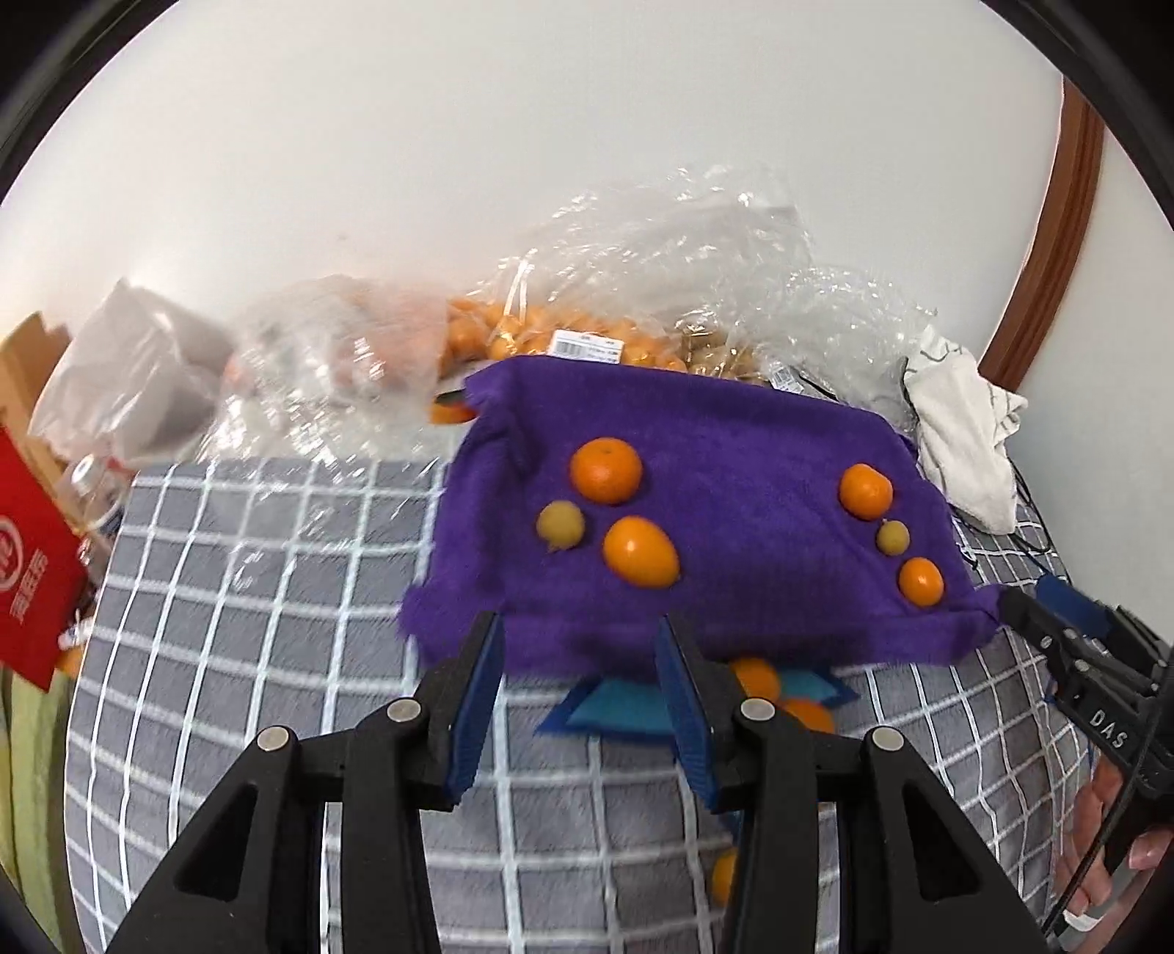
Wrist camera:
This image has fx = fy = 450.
For someone opposite the camera, to bring the small dull-orange fruit at (x=866, y=492) closer to the orange at (x=637, y=551), should I say move it to your left or right? -> right
From the camera's view, the space between the orange at (x=637, y=551) and the small dull-orange fruit at (x=866, y=492) lies on which side of the orange at (x=637, y=551), right or left? -> right
